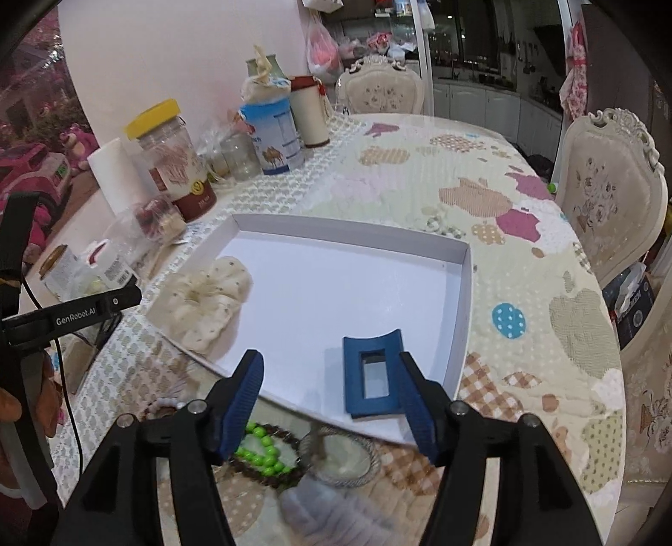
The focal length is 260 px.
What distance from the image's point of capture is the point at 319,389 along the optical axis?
0.207m

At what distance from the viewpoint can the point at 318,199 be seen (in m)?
0.420

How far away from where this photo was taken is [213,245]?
355 millimetres

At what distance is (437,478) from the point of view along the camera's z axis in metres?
0.140

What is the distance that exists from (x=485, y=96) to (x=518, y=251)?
313.4 centimetres

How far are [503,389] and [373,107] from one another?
1.453 meters

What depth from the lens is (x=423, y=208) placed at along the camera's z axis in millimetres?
364

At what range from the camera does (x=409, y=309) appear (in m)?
0.248

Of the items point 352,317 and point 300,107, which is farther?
point 300,107

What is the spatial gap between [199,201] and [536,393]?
1.981 ft

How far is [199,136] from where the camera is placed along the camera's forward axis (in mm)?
574

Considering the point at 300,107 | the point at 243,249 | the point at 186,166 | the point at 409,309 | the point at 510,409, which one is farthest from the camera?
the point at 300,107

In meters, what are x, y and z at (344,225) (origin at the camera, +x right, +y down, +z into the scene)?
(0.010, -0.057, 0.315)

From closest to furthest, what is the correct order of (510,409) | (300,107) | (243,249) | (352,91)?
(510,409)
(243,249)
(300,107)
(352,91)

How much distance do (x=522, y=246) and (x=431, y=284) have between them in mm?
159

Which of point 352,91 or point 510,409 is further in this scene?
point 352,91

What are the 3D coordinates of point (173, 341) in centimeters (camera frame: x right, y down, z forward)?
(-16.8, 6.9, 22.4)

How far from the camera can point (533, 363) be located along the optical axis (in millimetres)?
182

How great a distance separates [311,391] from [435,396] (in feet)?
0.480

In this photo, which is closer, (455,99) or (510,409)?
(510,409)

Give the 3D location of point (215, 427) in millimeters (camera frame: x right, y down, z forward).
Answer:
(-39, 49, 66)

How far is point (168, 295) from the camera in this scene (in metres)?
0.268

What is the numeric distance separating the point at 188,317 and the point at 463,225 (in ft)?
1.189
